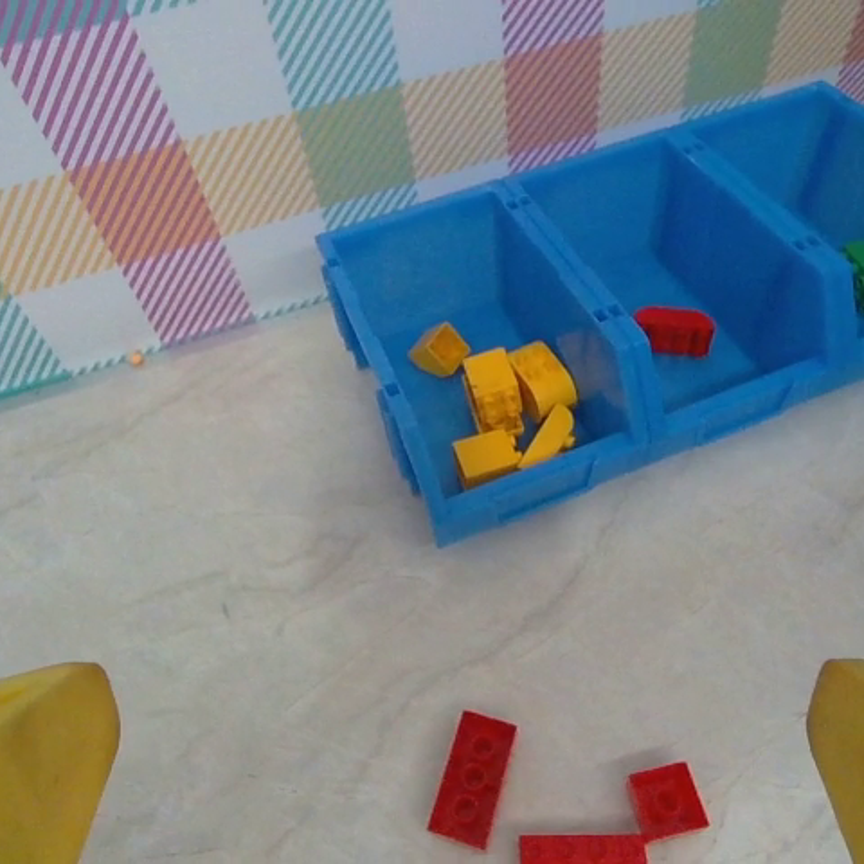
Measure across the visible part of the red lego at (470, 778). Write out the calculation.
Physical size ≈ 3.1 cm
Edge pixels: (446, 771), (501, 788)
Apparent size = √((501 - 446)² + (788 - 771)²) = 58 px
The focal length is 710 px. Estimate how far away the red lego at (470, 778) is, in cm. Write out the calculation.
Depth = focal length · physical size / apparent size = 710 · 3.1 / 58 = 37.9 cm
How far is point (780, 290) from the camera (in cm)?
50.1
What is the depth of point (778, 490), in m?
0.49
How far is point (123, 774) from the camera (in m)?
0.41
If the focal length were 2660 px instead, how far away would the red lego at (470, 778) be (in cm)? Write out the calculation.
Depth = focal length · physical size / apparent size = 2660 · 3.1 / 58 = 142.2 cm
